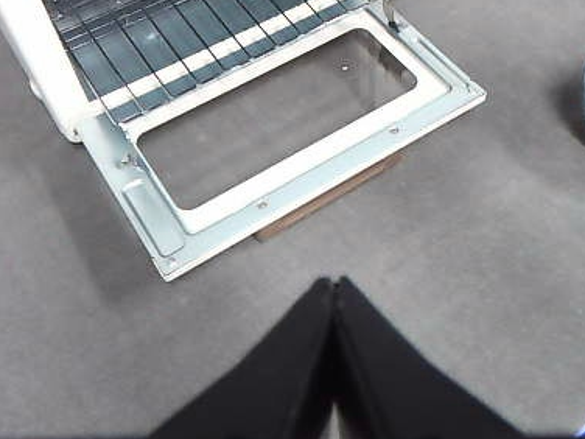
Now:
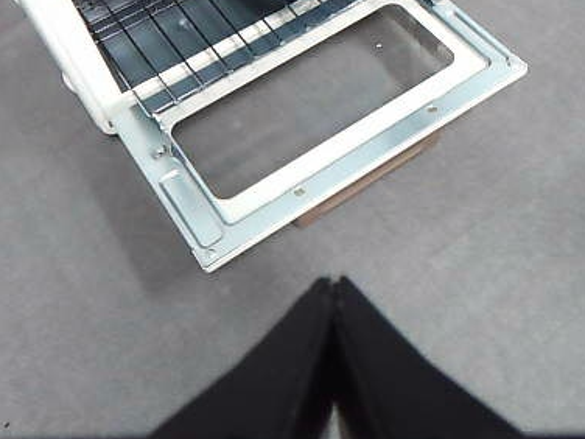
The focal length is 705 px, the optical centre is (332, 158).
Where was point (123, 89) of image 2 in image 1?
[91, 98]
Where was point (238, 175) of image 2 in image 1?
[201, 187]
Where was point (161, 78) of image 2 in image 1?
[129, 89]
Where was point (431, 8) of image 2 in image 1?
[397, 34]
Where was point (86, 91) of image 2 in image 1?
[52, 98]
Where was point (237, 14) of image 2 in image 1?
[208, 30]
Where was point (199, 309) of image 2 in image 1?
[157, 318]
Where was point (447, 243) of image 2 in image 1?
[404, 261]
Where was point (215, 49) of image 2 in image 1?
[185, 63]
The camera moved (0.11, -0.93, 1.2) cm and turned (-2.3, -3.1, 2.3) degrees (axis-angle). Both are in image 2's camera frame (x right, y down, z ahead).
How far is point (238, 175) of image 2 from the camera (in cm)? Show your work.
Same point in image 1: (201, 187)
Lens distortion: small
With the camera's turn undone = (201, 187) rotated by (2.3, 3.1, -2.3) degrees = (241, 163)
Disparity in y = 163 - 175 = -12 px
Pixels from centre = 163 - 158 = 5 px
Depth = (focal length × move down - pixels from centre × move ahead) / disparity = (705 × (-0.93) - 5 × 1.2) / (-12) = (-655.65 - 6) / (-12) = -661.65 / (-12) = 55.1 cm
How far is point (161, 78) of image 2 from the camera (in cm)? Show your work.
Same point in image 1: (129, 89)
Lens distortion: small
With the camera's turn undone = (129, 89) rotated by (2.3, 3.1, -2.3) degrees = (166, 69)
Disparity in y = 69 - 78 = -9 px, too small to triangulate
Estimated depth ≈ 54.8 cm
